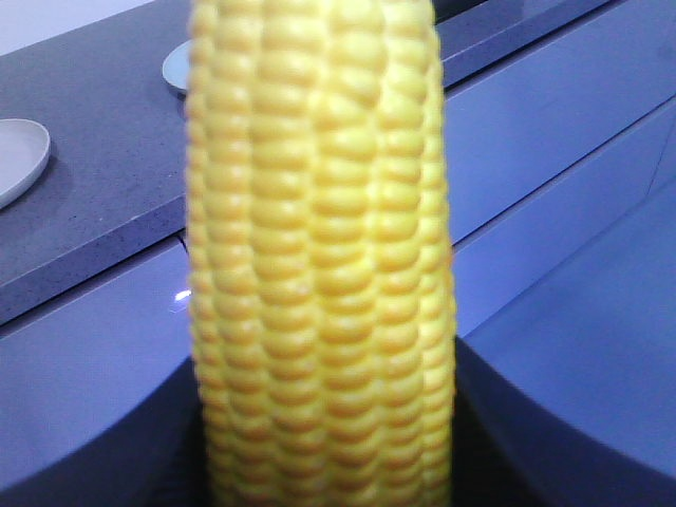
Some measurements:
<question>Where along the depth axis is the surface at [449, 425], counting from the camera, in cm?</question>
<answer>8.8 cm</answer>
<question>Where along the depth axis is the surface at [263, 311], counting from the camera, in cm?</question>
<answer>7.7 cm</answer>
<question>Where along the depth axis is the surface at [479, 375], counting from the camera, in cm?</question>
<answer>9.1 cm</answer>
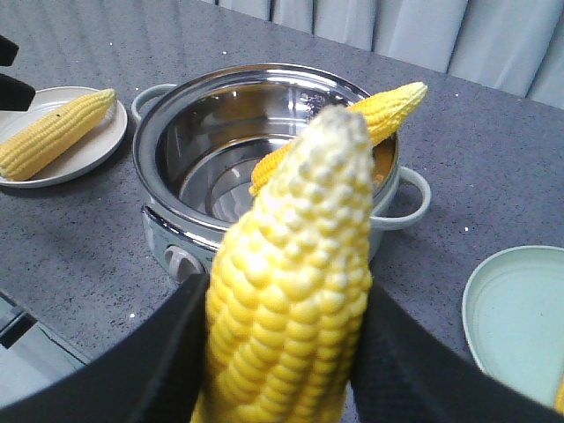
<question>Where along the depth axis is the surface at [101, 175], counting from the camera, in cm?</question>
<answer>55.1 cm</answer>
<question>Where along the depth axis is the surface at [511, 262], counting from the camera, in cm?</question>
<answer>44.5 cm</answer>
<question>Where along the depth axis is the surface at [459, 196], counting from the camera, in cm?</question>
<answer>53.2 cm</answer>
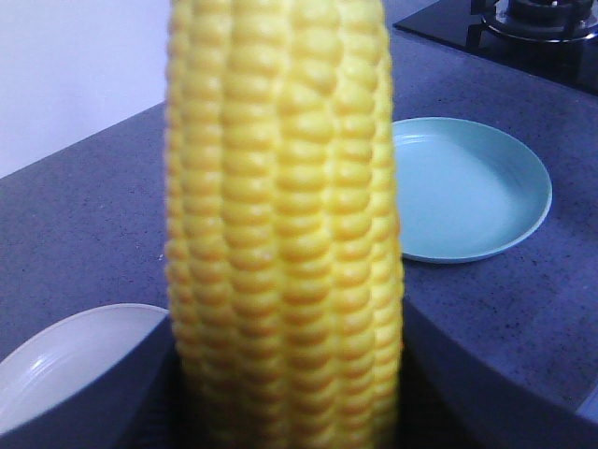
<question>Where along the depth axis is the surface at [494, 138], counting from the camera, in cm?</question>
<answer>47.9 cm</answer>
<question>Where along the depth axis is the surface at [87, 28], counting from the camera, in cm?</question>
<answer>57.1 cm</answer>
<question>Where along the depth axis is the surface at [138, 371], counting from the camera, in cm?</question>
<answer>7.9 cm</answer>
